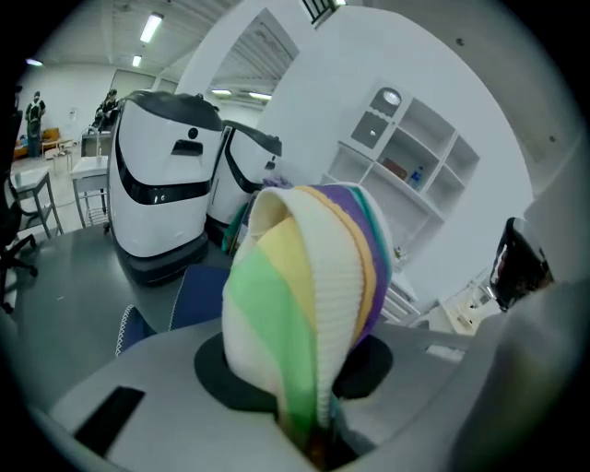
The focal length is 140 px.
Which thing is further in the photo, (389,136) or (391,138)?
(391,138)

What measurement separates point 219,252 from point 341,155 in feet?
4.749

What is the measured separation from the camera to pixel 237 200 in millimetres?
1143

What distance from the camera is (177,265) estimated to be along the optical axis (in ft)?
2.612

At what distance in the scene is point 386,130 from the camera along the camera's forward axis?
725 millimetres

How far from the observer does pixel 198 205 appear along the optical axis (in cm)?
80.1

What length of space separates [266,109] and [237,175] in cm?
116.9

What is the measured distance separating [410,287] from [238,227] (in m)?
1.395

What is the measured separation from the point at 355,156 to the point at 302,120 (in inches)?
30.93

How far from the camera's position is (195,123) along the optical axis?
0.452 metres

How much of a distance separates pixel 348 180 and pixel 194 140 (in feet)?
3.882

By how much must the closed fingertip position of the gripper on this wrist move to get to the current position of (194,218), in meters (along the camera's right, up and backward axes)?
(-0.677, 0.191, -0.708)

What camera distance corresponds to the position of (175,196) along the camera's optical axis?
1.959 feet

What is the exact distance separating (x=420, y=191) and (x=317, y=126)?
3.685 ft

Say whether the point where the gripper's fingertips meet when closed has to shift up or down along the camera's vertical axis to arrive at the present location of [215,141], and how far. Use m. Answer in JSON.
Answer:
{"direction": "up", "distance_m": 0.600}

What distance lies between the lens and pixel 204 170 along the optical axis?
0.677m

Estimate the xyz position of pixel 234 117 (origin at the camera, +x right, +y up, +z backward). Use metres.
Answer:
(-2.312, 4.721, -4.201)

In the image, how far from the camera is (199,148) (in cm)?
56.4

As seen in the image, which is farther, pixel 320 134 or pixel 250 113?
pixel 250 113

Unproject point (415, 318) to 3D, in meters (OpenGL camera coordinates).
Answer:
(0.717, -0.474, -0.605)

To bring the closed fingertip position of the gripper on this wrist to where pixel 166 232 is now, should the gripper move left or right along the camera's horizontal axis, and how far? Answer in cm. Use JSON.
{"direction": "left", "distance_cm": 75.4}

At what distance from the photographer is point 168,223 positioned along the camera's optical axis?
0.637 meters

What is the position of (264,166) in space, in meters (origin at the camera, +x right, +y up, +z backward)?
(-0.258, 0.623, -1.115)

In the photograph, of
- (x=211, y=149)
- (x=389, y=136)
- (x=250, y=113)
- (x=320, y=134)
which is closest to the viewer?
(x=211, y=149)

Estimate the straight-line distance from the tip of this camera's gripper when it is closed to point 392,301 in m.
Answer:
0.810

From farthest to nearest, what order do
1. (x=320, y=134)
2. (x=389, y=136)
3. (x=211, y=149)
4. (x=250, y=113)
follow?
(x=250, y=113), (x=320, y=134), (x=389, y=136), (x=211, y=149)

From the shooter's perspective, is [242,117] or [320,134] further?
[242,117]
